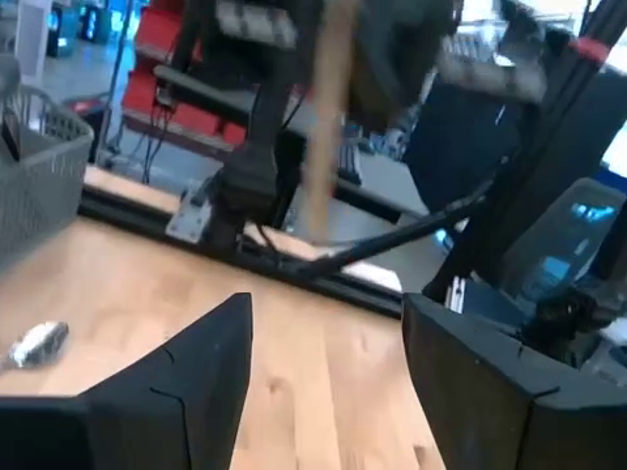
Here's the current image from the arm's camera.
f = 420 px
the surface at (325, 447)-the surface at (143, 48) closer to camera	The surface at (325, 447).
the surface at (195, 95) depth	45.2 inches.
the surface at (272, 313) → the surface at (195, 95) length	31.1 inches.
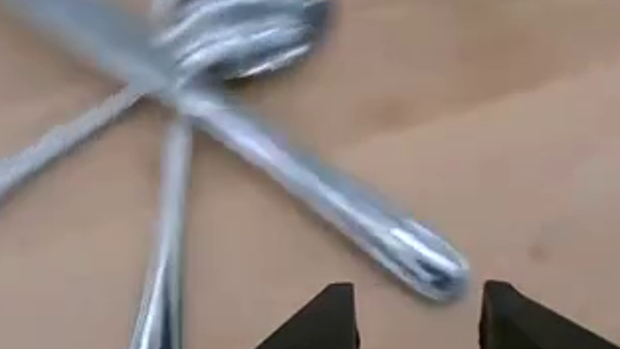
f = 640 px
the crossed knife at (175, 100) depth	8.3 inches.
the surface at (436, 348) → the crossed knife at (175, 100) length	4.5 inches.
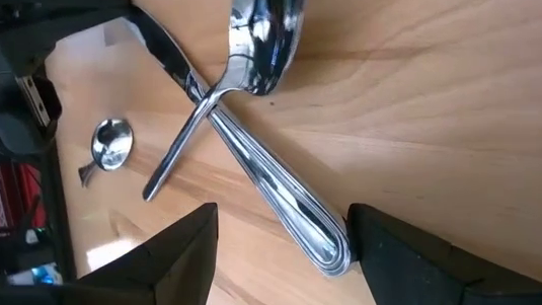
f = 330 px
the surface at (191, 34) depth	6.0 inches.
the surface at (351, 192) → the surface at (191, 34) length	4.1 inches.
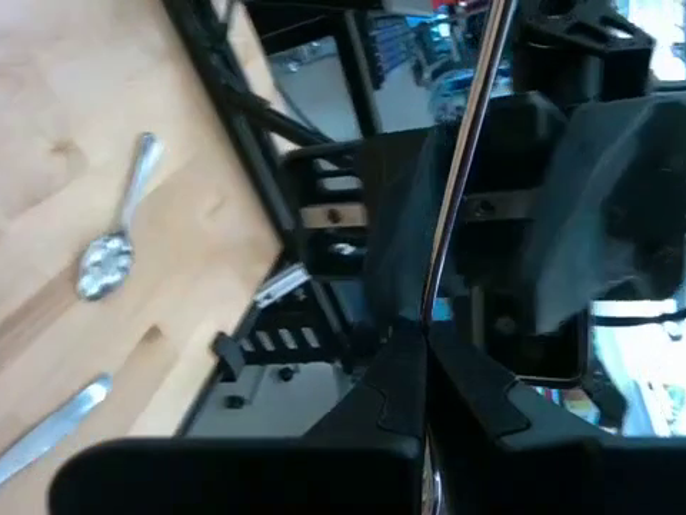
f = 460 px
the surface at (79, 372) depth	14.8 inches.
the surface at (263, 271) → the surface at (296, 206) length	17.7 inches.
